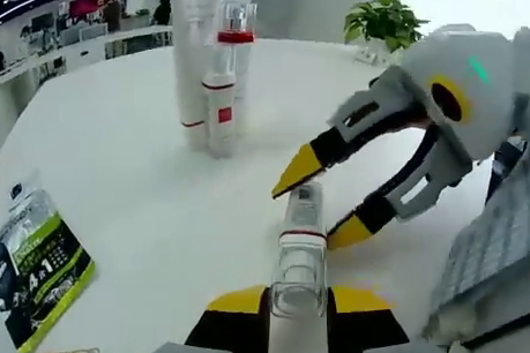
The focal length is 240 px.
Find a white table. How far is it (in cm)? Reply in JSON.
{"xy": [131, 195], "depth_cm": 19.3}
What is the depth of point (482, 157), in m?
0.111
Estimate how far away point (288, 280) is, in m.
0.100
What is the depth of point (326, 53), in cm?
96.5
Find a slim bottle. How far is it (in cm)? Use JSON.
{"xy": [299, 250], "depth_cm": 12.0}
